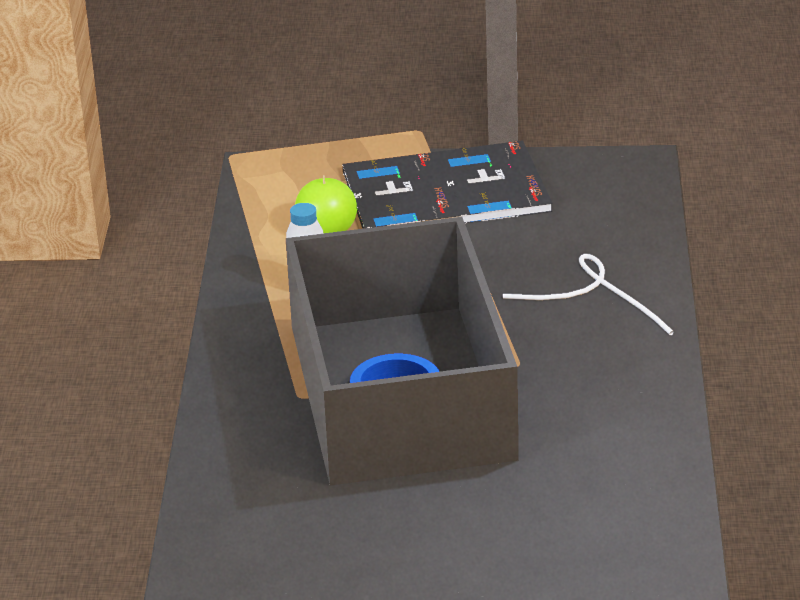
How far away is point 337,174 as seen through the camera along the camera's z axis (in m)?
3.152

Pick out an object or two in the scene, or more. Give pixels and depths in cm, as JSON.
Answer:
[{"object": "book", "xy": [448, 186], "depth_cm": 309.5}]

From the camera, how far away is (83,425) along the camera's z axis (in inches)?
158.20

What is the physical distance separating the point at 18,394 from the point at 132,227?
52.5cm

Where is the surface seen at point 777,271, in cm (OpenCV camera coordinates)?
(64.5, -4.9, 431.8)

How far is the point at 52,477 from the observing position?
12.818ft

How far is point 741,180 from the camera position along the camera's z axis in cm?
457.4

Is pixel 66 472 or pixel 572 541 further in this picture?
pixel 66 472

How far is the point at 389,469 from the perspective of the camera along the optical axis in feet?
8.608

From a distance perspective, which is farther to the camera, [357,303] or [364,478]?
[357,303]

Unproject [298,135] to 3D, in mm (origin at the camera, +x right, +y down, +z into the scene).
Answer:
(-192, -311, 4772)

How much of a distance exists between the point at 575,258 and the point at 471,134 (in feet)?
5.909

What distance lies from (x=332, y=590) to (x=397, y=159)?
32.19 inches

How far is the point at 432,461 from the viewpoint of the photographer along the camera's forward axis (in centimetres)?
262.7

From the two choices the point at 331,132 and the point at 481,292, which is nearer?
the point at 481,292

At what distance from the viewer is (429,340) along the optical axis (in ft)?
9.294

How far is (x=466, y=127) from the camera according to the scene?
4773 millimetres

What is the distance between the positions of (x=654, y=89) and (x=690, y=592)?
2.517 metres
